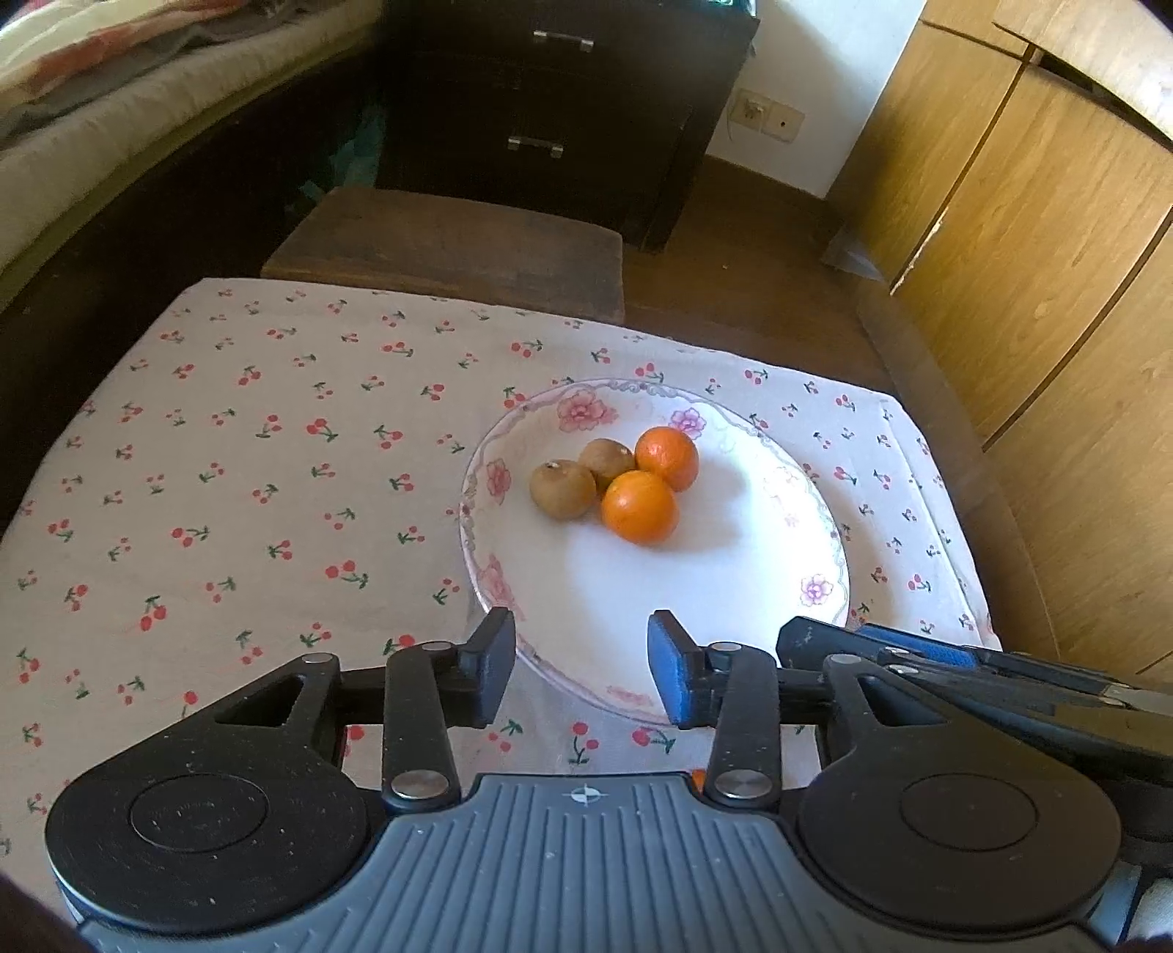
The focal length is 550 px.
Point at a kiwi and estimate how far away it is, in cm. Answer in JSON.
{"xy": [559, 487], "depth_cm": 24.6}
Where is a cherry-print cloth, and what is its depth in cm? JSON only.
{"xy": [250, 498], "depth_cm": 22.8}
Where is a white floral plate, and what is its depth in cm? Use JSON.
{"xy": [751, 557], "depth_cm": 27.3}
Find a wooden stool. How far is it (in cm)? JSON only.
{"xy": [413, 243], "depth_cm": 38.4}
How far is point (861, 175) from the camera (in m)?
1.017
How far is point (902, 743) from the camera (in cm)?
6.0
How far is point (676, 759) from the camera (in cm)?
20.8
